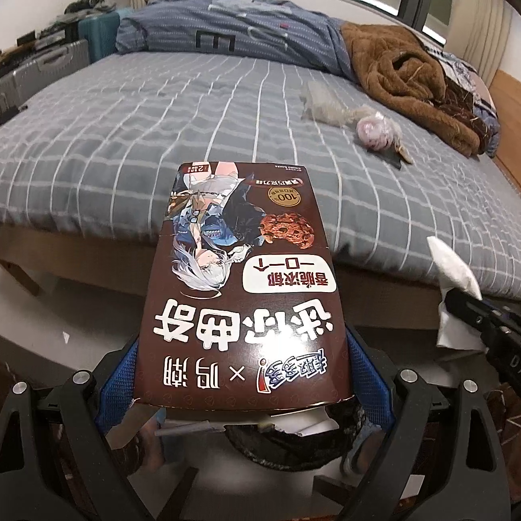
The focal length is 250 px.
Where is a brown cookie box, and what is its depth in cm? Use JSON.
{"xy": [246, 280], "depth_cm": 10.8}
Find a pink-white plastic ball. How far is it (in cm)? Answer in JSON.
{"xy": [374, 130], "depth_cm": 30.1}
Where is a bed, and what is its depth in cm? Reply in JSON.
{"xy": [165, 132], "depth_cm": 26.9}
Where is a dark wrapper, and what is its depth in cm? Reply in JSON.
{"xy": [394, 158], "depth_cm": 31.8}
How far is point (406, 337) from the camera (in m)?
0.71
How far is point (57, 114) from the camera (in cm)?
29.0
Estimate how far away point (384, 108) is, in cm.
58.6
